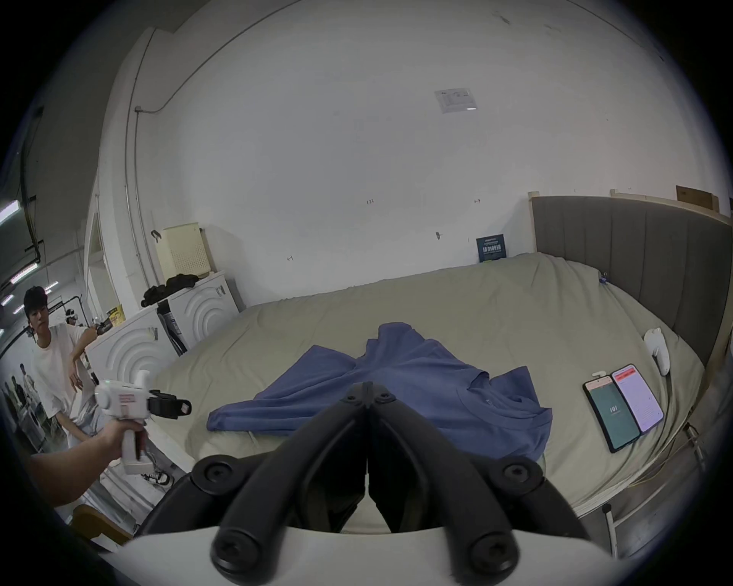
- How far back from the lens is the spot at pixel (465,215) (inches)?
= 43.8
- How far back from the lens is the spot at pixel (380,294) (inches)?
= 40.6
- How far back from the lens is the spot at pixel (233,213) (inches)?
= 55.9
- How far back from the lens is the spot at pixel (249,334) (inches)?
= 37.5
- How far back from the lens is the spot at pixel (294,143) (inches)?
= 45.0
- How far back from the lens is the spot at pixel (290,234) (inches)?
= 54.4
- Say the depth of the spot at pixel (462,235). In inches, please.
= 45.6
